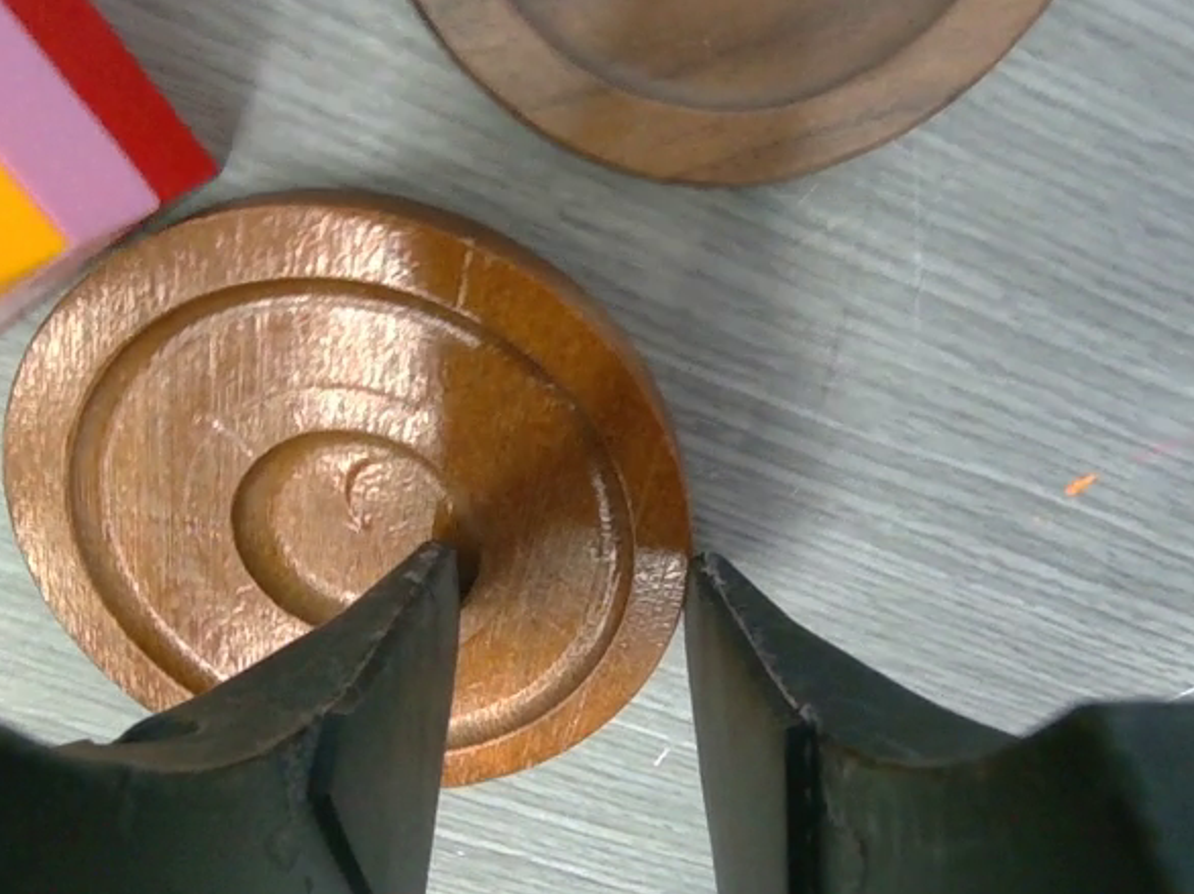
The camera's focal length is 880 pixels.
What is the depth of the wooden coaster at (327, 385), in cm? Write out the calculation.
Actual span ≈ 10.5 cm
Opposite edges: (15, 389), (685, 558)
Span in the image = sqrt((685 - 15)^2 + (558 - 389)^2) = 691 px
Distance from the camera = focal length * actual span / span in the image = 880 * 10.5 / 691 = 13.4 cm
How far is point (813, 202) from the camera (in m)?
0.12
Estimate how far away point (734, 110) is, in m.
0.11
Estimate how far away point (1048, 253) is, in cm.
12.5
